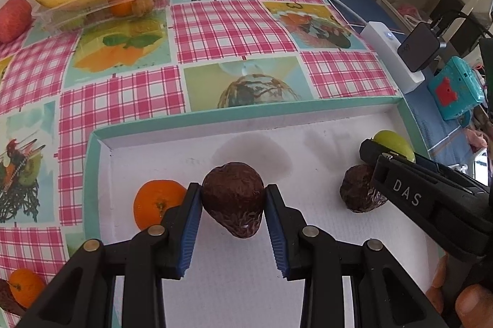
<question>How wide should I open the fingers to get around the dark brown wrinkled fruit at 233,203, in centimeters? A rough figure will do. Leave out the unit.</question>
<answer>4</answer>
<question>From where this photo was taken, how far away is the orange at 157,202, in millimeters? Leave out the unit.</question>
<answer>111</answer>
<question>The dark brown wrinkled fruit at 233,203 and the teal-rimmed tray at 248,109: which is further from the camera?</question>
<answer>teal-rimmed tray</answer>
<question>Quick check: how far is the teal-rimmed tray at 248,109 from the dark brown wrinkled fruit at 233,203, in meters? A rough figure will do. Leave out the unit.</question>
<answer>0.07</answer>
